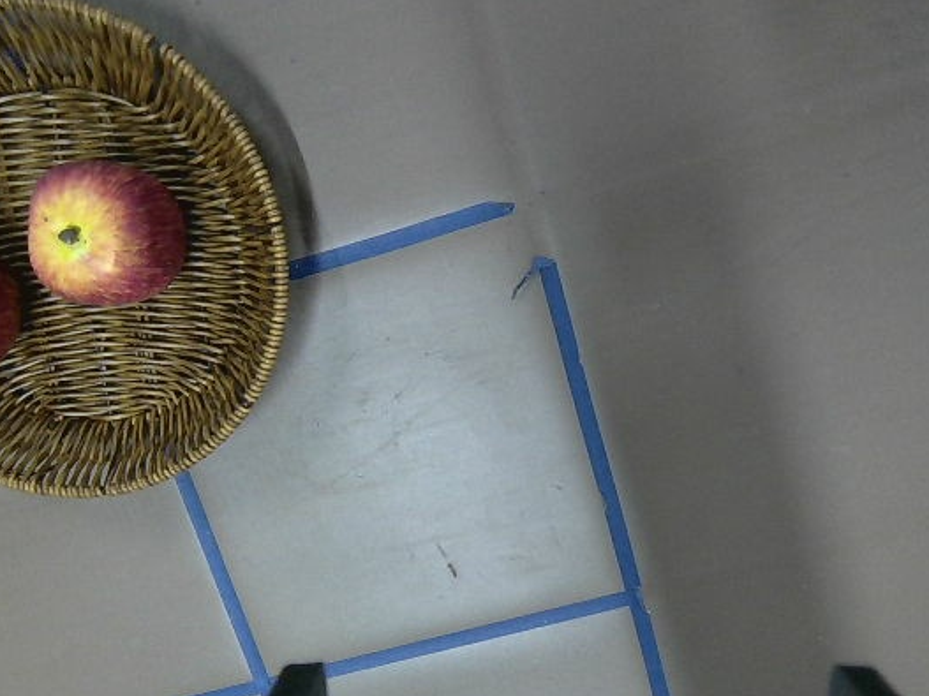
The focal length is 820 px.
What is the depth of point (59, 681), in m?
0.509
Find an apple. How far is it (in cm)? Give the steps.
Location: (106, 233)
Edge pixels: (107, 161), (107, 305)
Size in pixels = 305 - 161 = 144 px
Real size ~ 6.8 cm
Depth = focal length * real size / size in pixels = 820 * 6.8 / 144 = 38.7 cm
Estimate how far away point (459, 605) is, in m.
0.486
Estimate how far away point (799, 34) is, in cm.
40.6
